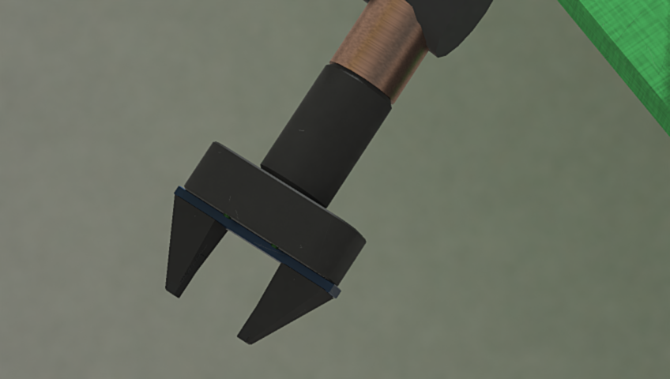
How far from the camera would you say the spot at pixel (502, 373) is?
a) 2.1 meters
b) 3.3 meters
a
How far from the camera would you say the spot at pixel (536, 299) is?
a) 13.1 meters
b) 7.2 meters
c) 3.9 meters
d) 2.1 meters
d
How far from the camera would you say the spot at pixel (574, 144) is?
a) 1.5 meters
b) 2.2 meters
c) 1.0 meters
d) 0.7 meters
b
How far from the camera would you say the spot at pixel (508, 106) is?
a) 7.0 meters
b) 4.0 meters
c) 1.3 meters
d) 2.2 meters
d
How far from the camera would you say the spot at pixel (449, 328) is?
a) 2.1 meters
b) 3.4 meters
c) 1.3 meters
a
